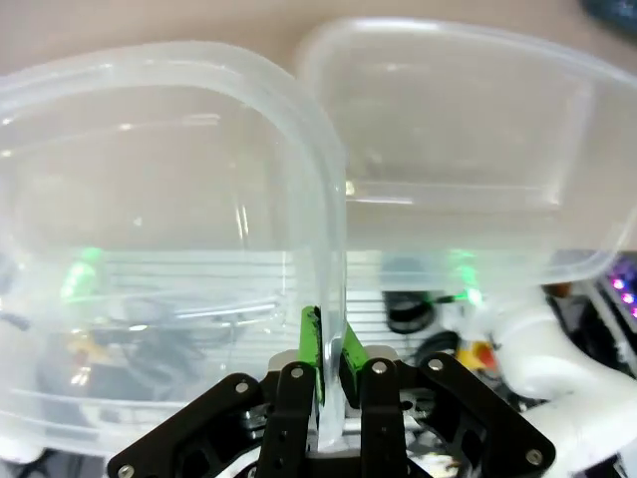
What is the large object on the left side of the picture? A clear plastic container
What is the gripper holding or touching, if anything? The rim of a clear plastic container
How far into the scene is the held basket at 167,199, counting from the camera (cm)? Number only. 33.0
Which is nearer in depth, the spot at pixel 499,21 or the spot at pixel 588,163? spot at pixel 499,21
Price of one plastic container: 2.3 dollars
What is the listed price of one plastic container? One plastic container is listed at 2.3 dollars.
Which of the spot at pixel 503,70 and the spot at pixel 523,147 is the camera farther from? spot at pixel 523,147
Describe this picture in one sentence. A black gripper with green fingertips grips the rim of a clear plastic container, with another clear container beside it and a blurry white robot arm and other equipment in the background.
